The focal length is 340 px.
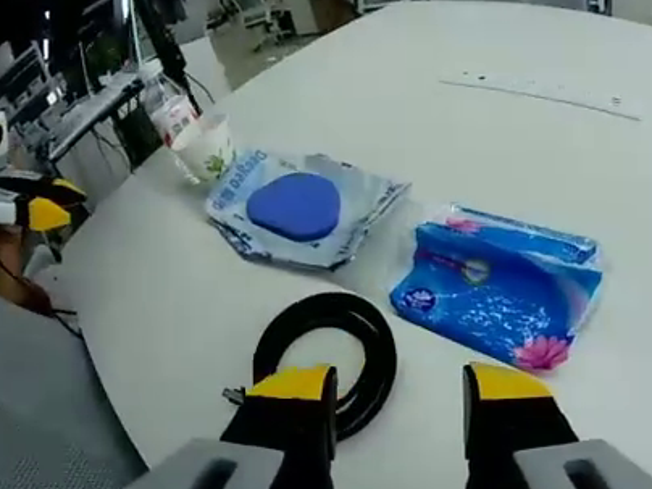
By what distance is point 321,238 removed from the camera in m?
0.293

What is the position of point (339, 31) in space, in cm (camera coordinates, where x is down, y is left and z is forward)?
(-57.4, -1.5, 79.6)

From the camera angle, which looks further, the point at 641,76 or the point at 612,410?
the point at 641,76

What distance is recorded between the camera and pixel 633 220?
0.635 feet

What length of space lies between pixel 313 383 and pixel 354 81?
1.709ft

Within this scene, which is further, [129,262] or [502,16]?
[502,16]

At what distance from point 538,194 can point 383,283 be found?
0.155 m

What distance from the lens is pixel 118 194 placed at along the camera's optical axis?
53.5 cm

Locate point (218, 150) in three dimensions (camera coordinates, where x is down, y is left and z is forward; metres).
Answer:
(-0.102, 0.124, 0.362)

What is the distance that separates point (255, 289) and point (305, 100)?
1.165ft

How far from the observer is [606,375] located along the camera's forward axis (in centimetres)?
14.3

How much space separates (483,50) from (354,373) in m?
0.559

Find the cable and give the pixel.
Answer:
(330,355)

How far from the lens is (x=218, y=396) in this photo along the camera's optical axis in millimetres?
229

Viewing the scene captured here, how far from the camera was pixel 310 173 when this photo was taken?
1.143 ft

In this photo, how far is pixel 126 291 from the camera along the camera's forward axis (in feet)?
1.133

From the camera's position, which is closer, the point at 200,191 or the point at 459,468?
the point at 459,468

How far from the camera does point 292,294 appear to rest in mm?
270
